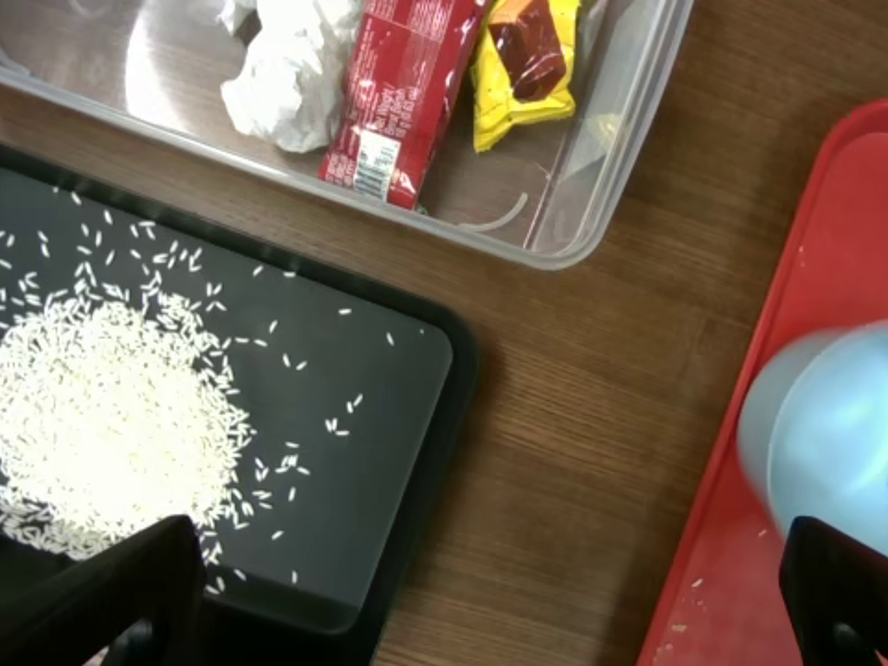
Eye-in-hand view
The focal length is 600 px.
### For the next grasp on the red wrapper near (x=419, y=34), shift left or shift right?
left

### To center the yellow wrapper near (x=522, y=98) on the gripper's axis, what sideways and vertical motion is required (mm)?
right by 12 mm and up by 48 mm

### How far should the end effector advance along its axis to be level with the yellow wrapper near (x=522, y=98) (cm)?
22.3 cm

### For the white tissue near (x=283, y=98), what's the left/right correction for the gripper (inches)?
left by 3.4 in

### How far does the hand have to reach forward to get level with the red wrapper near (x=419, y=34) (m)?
0.208 m

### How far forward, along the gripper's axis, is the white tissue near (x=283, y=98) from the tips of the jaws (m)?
0.186 m

